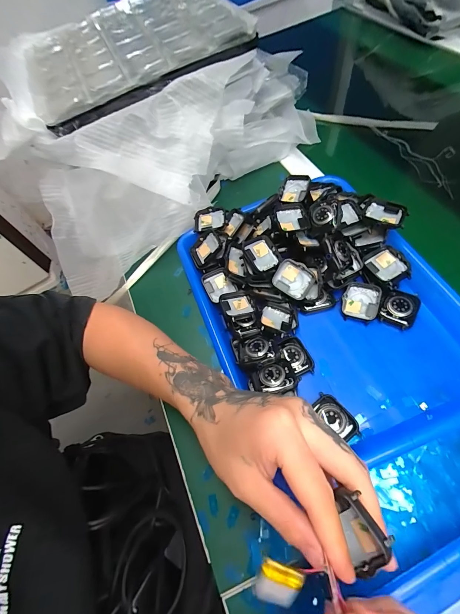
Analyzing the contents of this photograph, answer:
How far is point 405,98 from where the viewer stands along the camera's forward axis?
696 millimetres

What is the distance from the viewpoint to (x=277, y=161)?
477mm

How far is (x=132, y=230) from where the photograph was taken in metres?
0.420

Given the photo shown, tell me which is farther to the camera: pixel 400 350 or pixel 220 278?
pixel 220 278

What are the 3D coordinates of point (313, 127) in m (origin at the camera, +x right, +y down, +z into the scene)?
(0.143, -0.306, 0.490)

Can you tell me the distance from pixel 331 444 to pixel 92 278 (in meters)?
0.398

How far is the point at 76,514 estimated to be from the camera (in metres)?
0.274

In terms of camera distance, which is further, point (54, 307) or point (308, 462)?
point (54, 307)

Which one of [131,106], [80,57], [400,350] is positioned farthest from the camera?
[80,57]

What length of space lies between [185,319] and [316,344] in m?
0.211

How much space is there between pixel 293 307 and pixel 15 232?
1325mm

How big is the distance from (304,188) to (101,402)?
98.5 centimetres

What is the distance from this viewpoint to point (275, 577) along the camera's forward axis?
0.141 m

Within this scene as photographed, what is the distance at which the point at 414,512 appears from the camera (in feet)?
0.782

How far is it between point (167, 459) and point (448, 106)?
975 millimetres

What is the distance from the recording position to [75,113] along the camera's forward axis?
14.00 inches

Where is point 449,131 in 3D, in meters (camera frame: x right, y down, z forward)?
(1.116, -0.892, 1.464)

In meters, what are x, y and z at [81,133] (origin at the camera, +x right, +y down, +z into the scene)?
(-0.179, -0.209, 0.345)

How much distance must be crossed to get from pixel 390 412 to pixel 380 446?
41mm

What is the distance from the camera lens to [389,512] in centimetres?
24.2

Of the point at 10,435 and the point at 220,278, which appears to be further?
the point at 220,278

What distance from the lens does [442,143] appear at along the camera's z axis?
1532 millimetres

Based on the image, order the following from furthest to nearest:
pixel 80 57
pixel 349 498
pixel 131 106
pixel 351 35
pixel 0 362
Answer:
pixel 351 35, pixel 80 57, pixel 131 106, pixel 0 362, pixel 349 498
